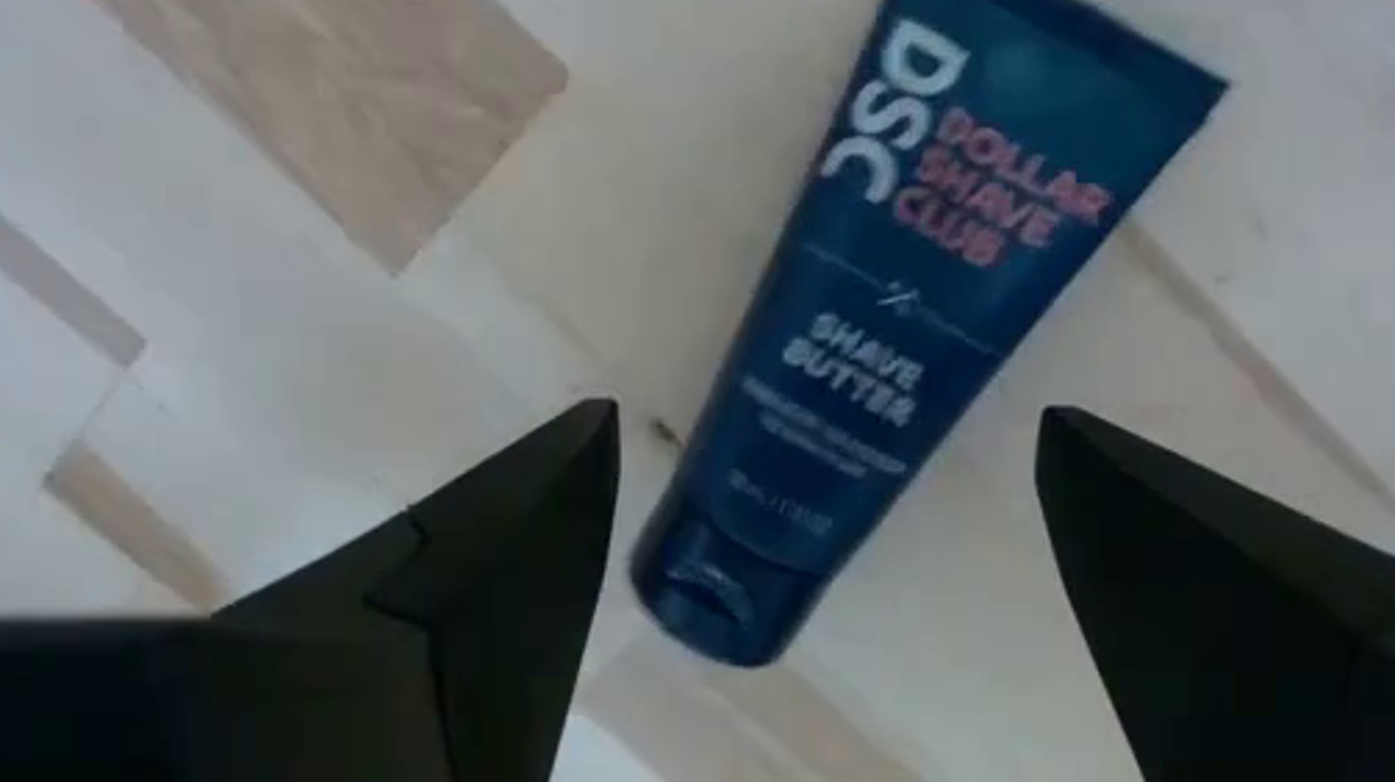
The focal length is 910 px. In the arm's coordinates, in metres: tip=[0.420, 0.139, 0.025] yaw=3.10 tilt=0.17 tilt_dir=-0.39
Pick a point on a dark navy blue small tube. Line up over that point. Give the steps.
Dark navy blue small tube: at (1016, 115)
Going straight down, the gripper lands at: (836, 402)
Offset right in the image: about 0.021 m
Offset up in the image: about 0.037 m
Image right, in the arm's axes = (cos(yaw), sin(yaw)) = (cos(3.10), sin(3.10)) = (-0.999, 0.042)
Image up, in the arm's axes = (-sin(yaw), cos(yaw)) = (-0.042, -0.999)
Move = offset right * image right + offset up * image up = 0.021 * (-0.999, 0.042) + 0.037 * (-0.042, -0.999) = (-0.023, -0.036) m
New position = tip + move = (0.420, 0.139) + (-0.023, -0.036) = (0.397, 0.103) m
Distance to move = sqrt((-0.023)^2 + (-0.036)^2) = 0.043 m
Lined up already (within 0.02 m)? 0.043 >= 0.02, so no
